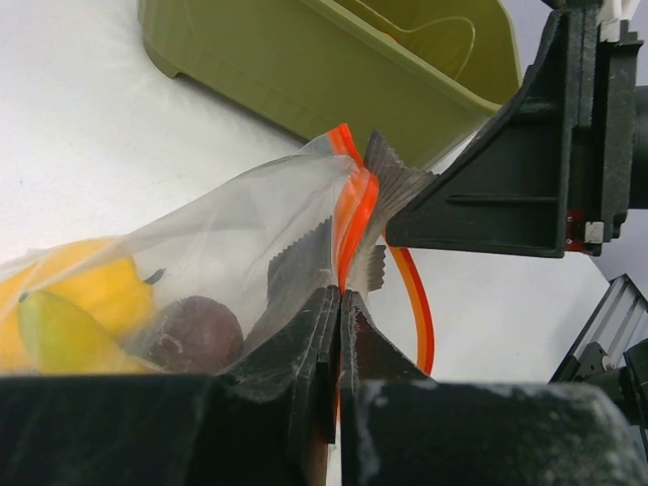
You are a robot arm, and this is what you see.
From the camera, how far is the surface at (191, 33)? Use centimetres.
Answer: 40 centimetres
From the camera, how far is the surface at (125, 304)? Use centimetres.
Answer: 28 centimetres
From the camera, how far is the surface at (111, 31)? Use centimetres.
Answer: 45 centimetres
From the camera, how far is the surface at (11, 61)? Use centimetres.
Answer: 38 centimetres
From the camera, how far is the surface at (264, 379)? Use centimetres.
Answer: 8 centimetres
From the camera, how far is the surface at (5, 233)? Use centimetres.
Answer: 32 centimetres
